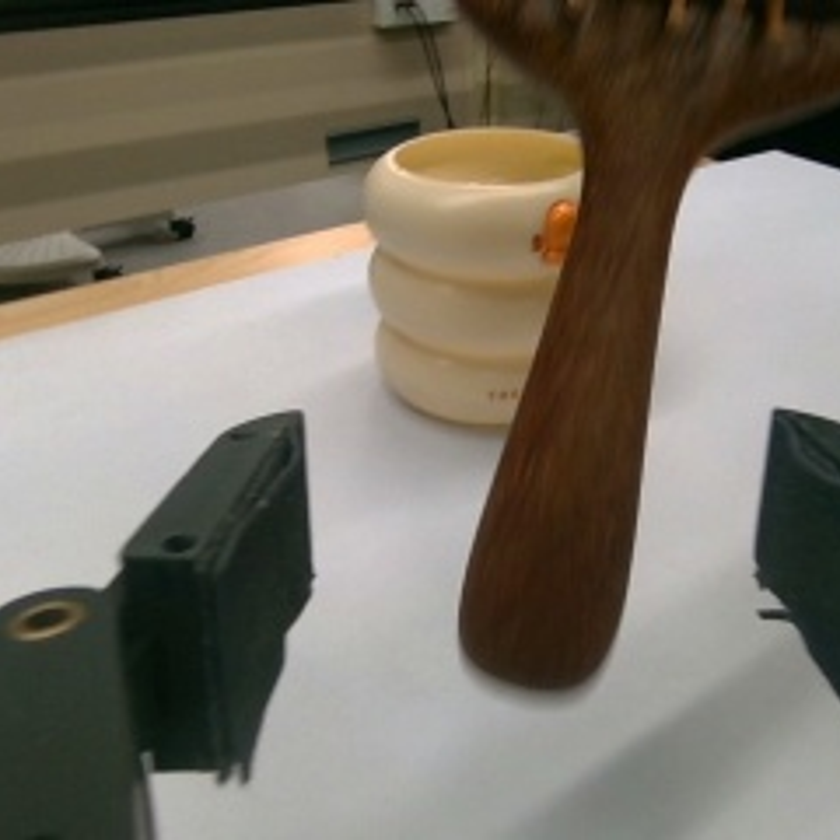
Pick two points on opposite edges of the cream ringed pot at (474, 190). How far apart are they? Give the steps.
Real size ≈ 12.4 cm
Opposite edges: (472, 131), (472, 421)
Size in pixels = 421 - 131 = 290 px
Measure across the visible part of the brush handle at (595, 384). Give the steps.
Real size ≈ 9.7 cm
Opposite edges: (521, 685), (658, 135)
Size in pixels = sqrt((658 - 521)^2 + (685 - 135)^2) = 567 px
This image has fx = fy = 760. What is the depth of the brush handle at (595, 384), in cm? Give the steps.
Depth = focal length * real size / size in pixels = 760 * 9.7 / 567 = 13.0 cm
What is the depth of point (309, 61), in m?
1.380
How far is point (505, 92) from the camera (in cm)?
157.9
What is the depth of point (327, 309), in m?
0.408
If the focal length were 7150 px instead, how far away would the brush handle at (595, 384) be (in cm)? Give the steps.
Depth = focal length * real size / size in pixels = 7150 * 9.7 / 567 = 122.3 cm
